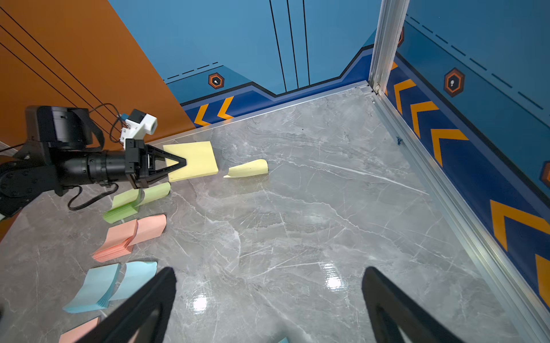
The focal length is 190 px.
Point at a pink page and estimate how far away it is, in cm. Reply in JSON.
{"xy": [151, 225], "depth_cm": 45.9}
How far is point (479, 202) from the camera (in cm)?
34.7
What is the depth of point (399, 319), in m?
0.070
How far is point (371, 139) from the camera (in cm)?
44.9
